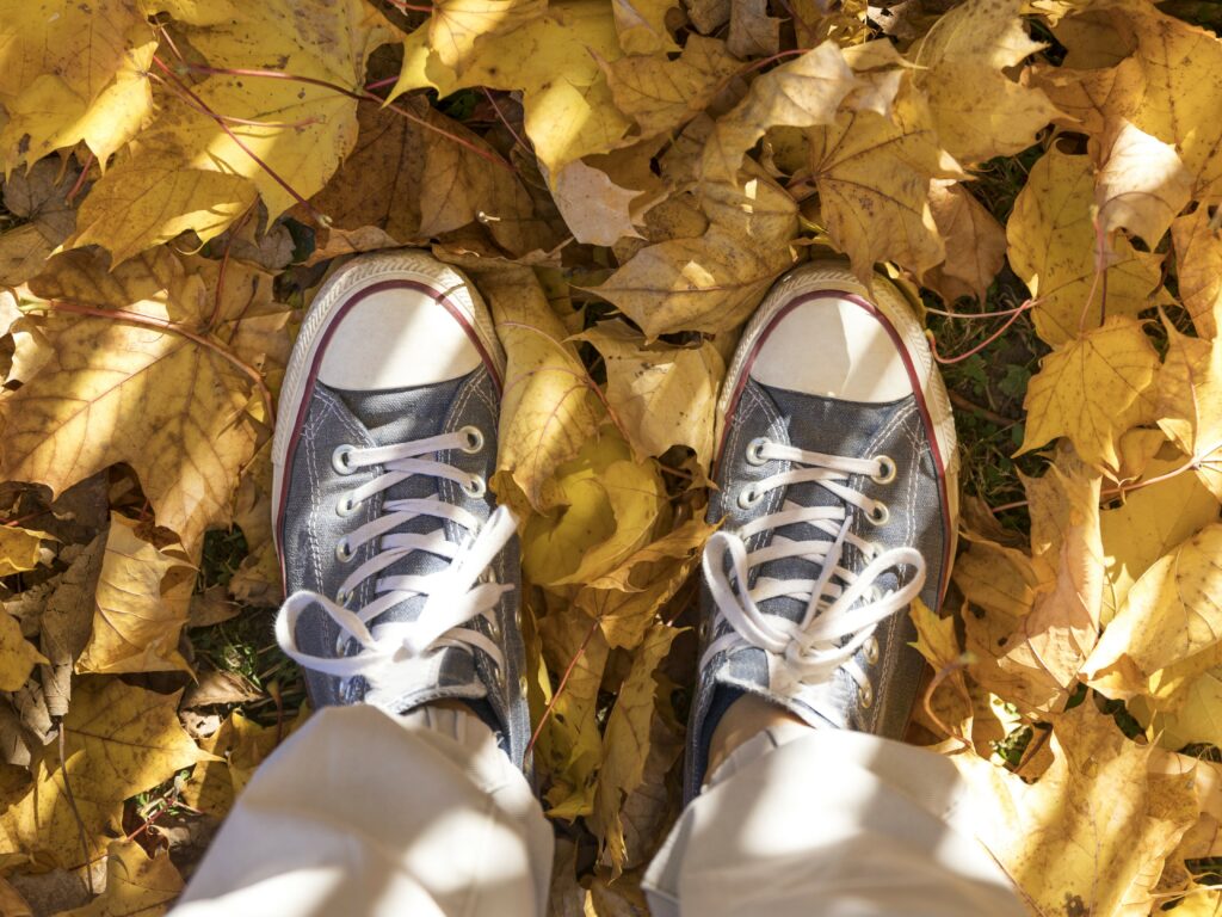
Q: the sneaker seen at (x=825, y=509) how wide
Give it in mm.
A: About 106 mm.
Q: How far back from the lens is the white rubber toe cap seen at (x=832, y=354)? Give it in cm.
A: Around 67.1 cm.
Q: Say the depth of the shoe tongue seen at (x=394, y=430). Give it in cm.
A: That's 68.5 cm.
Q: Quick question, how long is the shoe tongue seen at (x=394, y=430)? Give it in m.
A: Around 0.141 m, longest side.
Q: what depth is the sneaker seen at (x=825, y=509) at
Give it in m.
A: Somewhere near 0.683 m.
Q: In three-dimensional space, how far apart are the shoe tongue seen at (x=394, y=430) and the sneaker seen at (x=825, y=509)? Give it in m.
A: Somewhere around 0.196 m.
